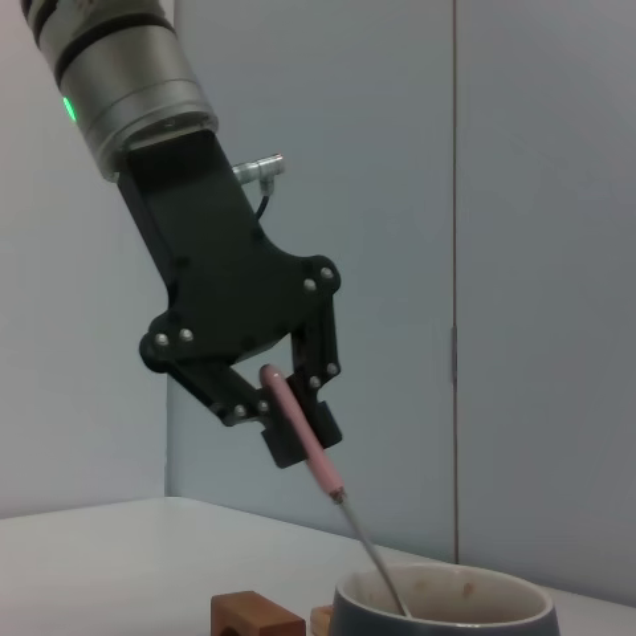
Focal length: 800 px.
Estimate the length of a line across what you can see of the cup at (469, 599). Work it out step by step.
Physical size ~ 7.7 cm
Opposite edges: (335, 599), (550, 599)
Size in the image = 550 - 335 = 215 px
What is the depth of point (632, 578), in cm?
56.8
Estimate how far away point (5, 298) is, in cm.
82.2
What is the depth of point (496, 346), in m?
0.651
